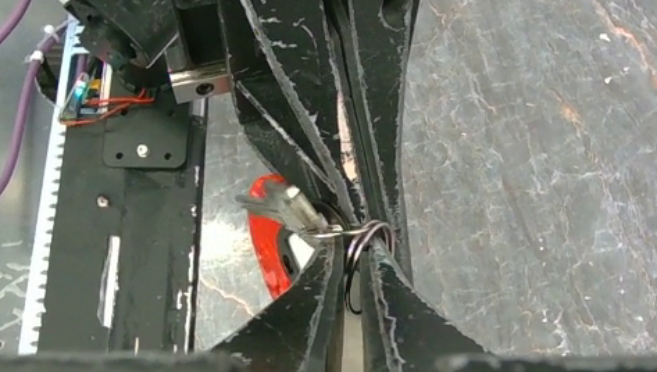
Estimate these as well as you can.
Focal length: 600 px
**What's the depth of the surface at (45, 65) in this frame?
[A] 54 centimeters [B] 91 centimeters**
A

**Along the viewing direction, how far away is the surface at (200, 53)?
[A] 9 centimeters [B] 19 centimeters**
B

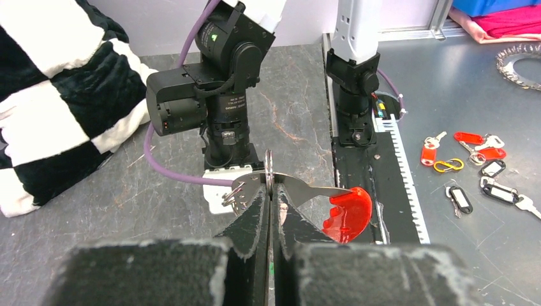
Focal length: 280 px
**What's the depth of the surface at (364, 135) in this frame?
[A] 10 centimeters [B] 30 centimeters [C] 17 centimeters [D] 53 centimeters**
D

**Along the viewing direction, how far away is the surface at (221, 151)?
[A] 37 centimeters [B] 18 centimeters**
A

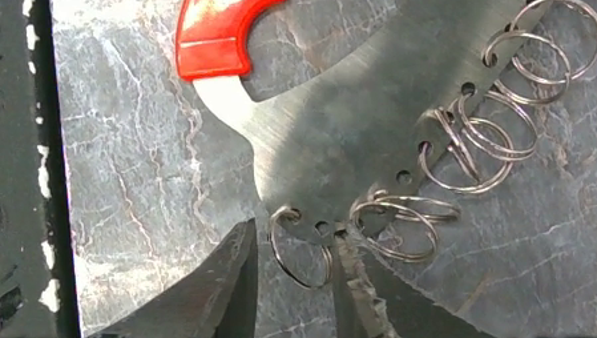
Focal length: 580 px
**What's the depth of the surface at (258, 116) in this frame?
[A] 8 centimeters [B] 16 centimeters**
B

**Along the viewing direction, how far away is the surface at (317, 11)?
[A] 11 centimeters [B] 16 centimeters**
B

